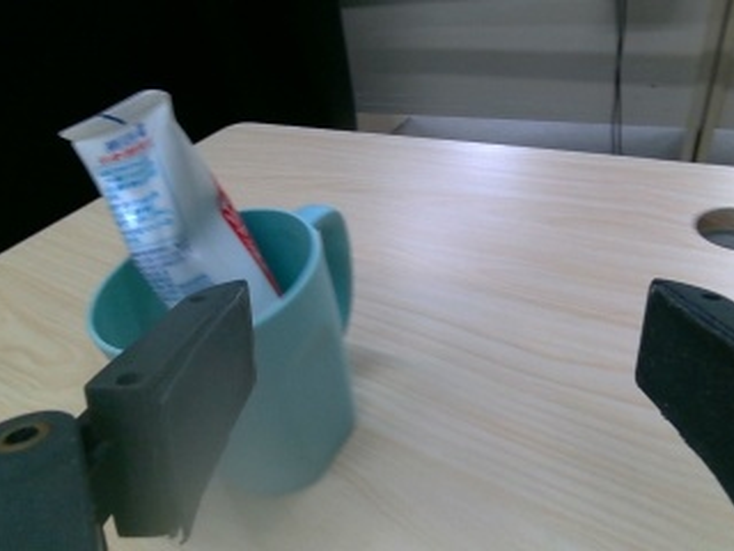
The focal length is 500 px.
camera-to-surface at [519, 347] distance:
259 millimeters
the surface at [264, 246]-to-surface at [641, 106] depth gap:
996 millimeters
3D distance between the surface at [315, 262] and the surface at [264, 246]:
58 millimeters
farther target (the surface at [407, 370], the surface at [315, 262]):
the surface at [407, 370]
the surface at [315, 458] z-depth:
215 millimeters
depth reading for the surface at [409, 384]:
255 millimeters
